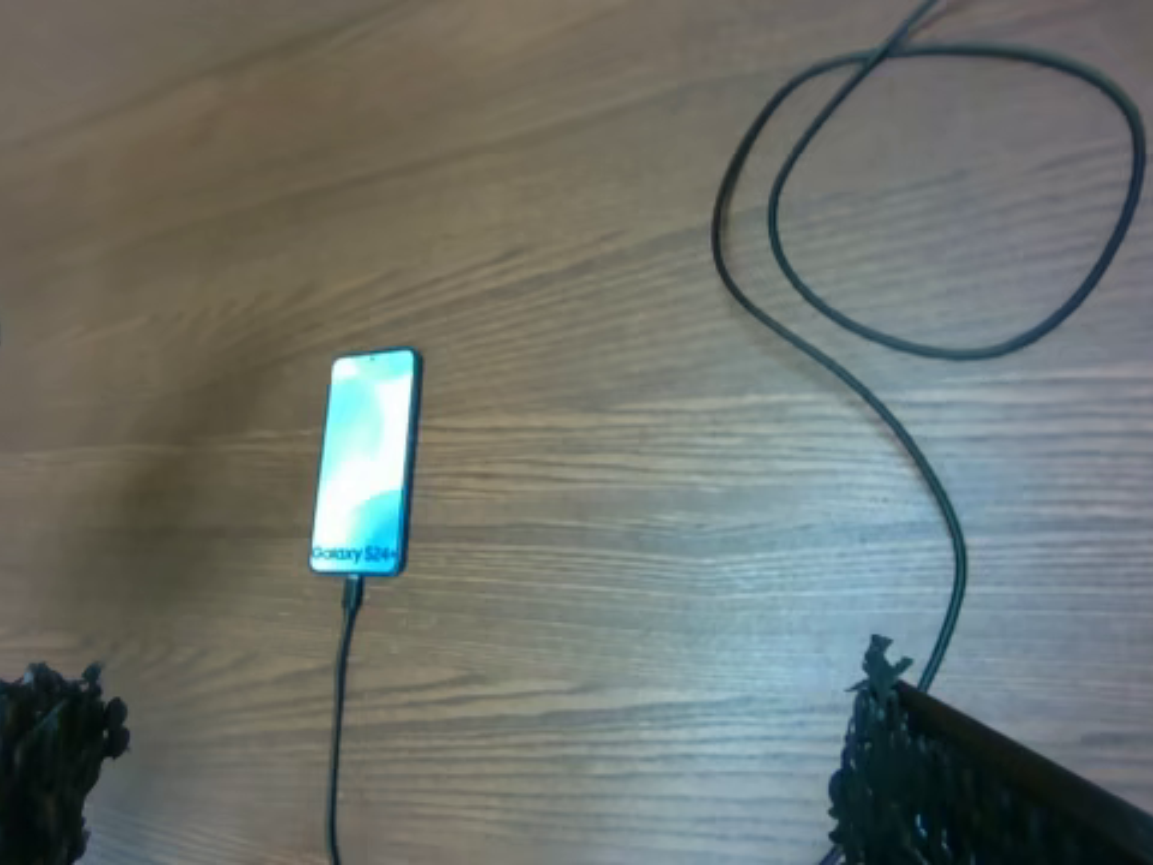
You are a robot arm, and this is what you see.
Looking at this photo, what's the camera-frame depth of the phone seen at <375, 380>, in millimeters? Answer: That's 556 millimeters.
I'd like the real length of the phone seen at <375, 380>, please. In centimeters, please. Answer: close to 15.8 centimeters
